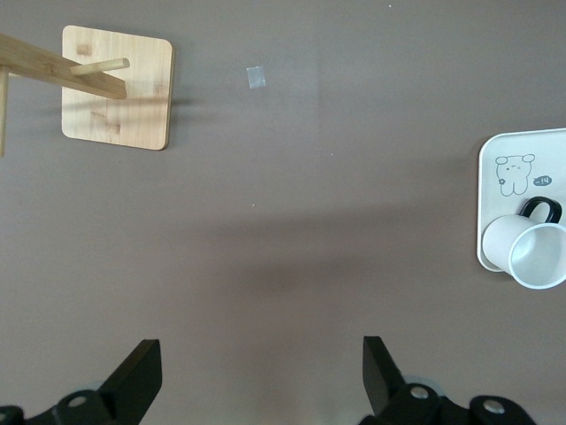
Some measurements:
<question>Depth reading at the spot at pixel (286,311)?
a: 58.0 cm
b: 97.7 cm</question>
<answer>a</answer>
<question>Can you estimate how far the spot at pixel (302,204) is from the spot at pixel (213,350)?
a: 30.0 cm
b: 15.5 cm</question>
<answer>a</answer>
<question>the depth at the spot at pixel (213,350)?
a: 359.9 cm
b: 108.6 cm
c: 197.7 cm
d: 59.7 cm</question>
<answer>d</answer>
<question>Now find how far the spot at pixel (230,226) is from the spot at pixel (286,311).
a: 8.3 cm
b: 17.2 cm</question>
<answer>b</answer>
